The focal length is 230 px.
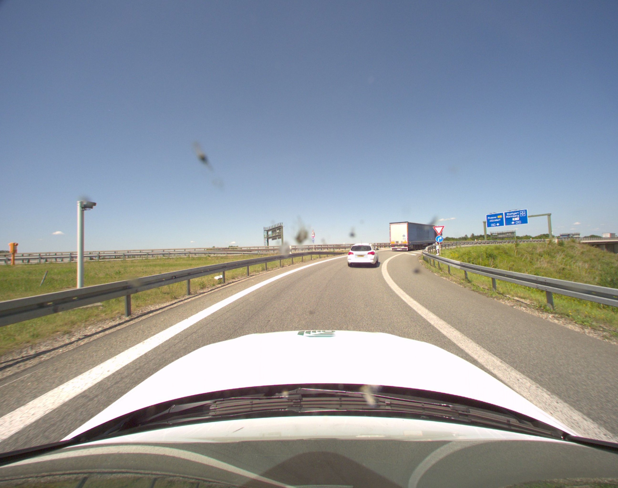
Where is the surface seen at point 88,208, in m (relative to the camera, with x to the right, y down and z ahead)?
(-5.73, -0.85, 5.88)

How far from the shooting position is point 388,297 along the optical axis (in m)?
6.36

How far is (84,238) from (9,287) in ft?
18.1

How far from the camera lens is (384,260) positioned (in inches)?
722

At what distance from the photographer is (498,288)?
7.58 metres

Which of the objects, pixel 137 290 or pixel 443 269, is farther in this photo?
pixel 443 269

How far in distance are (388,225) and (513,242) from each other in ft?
128

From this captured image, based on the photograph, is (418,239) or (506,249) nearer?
(418,239)

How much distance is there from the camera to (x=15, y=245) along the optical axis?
19546mm

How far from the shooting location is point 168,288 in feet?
26.4

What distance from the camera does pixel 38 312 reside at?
328 centimetres

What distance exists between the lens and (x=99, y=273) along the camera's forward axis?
12.1 metres

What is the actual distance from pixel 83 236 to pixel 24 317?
3213mm

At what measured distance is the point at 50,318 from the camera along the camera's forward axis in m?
4.63

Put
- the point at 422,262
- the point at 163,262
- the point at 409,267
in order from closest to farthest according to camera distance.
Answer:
the point at 409,267, the point at 422,262, the point at 163,262

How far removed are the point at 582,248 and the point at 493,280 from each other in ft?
233

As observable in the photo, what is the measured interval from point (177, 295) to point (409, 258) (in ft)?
60.8

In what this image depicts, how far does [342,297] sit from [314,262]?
1050 cm

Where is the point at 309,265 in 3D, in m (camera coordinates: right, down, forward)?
(-0.27, 1.43, 14.38)

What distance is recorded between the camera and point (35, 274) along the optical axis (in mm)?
11458

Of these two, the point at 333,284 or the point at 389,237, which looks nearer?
the point at 333,284

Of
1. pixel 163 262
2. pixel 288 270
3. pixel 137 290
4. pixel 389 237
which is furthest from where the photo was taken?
pixel 389 237

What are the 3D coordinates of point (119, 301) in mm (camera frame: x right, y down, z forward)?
(-5077, 1522, 6042)
